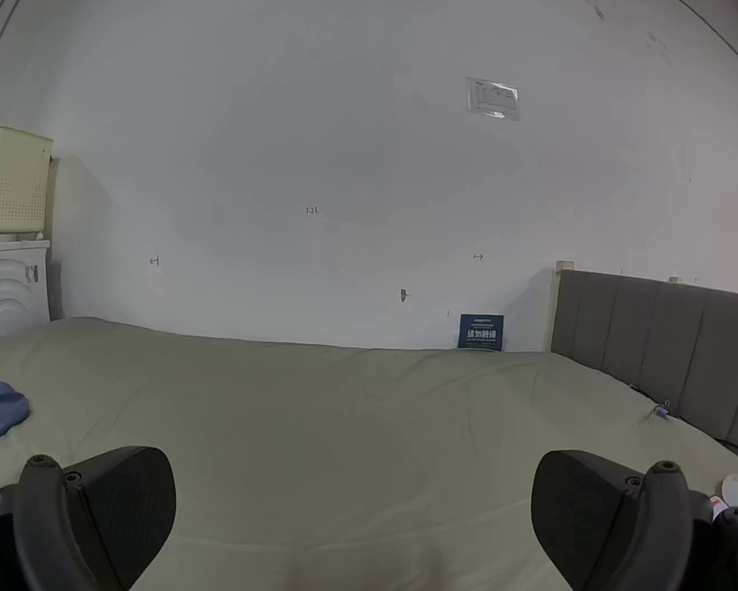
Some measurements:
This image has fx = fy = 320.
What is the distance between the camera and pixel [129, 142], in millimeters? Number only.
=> 994
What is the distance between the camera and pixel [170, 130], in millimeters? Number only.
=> 1000
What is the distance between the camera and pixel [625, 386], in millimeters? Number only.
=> 622
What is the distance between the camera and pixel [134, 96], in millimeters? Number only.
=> 959
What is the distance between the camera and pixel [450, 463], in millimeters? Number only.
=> 448
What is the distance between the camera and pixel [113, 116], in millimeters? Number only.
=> 966
